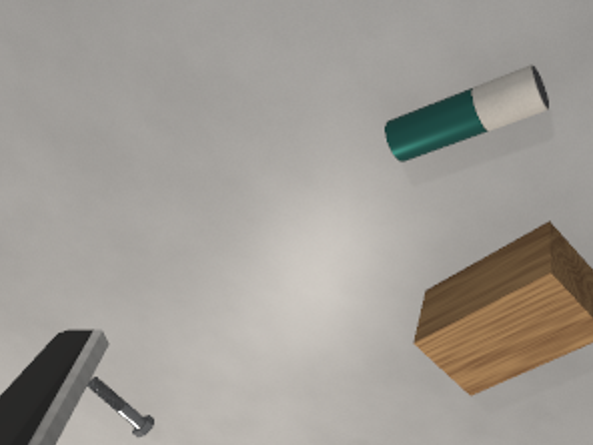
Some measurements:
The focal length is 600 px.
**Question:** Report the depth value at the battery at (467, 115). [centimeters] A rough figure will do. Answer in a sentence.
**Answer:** The battery at (467, 115) appears at a camera distance of 17 centimeters.

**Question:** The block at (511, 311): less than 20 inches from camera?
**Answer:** yes

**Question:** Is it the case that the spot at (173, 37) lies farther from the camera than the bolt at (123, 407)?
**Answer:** no

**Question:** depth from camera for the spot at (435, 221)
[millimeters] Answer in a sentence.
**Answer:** The spot at (435, 221) lies at roughly 214 millimeters from the camera.

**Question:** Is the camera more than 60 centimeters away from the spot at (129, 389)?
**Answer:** no

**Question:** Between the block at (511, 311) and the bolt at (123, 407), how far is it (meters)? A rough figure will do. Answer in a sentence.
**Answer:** The distance from the bolt at (123, 407) to the block at (511, 311) is 0.22 meters.

